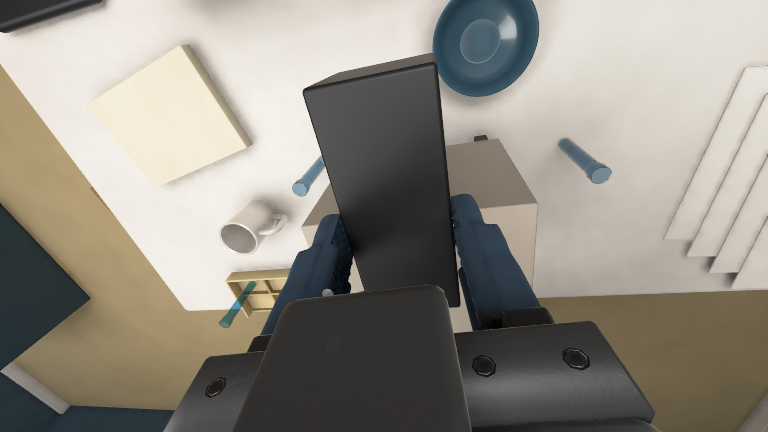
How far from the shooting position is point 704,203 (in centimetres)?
46.0

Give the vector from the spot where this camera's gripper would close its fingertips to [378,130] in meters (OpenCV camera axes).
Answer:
(-0.010, -0.042, -0.032)

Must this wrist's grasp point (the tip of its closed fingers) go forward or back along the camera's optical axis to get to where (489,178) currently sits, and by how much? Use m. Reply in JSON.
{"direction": "forward", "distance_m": 0.151}

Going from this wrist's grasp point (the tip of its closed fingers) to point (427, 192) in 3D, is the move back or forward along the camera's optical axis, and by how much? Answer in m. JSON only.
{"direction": "back", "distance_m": 0.020}

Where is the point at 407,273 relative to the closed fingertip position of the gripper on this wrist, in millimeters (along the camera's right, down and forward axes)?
(5, 26, 7)

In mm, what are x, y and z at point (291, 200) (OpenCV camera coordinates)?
(-173, -29, 562)

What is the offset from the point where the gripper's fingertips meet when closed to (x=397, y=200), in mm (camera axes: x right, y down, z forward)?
(-2, -13, -16)

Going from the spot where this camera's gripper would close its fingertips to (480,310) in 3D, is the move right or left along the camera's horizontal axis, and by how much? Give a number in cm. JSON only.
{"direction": "right", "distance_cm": 2.0}

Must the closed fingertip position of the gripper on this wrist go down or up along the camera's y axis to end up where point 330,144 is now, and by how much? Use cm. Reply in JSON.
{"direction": "up", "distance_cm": 3.7}

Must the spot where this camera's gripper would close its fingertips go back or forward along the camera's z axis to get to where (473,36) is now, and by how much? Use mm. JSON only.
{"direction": "forward", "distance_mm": 226}

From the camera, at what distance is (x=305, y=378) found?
44 millimetres

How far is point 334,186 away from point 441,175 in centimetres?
5.0

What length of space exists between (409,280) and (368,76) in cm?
10.5

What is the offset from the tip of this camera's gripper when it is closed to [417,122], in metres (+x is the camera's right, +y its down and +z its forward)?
(0.006, -0.044, -0.036)

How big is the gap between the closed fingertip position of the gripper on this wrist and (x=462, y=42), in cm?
33.9

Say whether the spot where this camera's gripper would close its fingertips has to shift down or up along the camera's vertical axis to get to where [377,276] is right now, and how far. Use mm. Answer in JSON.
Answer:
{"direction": "down", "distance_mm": 28}

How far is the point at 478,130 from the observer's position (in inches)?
17.77

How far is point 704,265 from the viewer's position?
0.520 metres

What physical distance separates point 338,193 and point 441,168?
50 millimetres

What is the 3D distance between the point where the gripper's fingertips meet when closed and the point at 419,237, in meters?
0.013
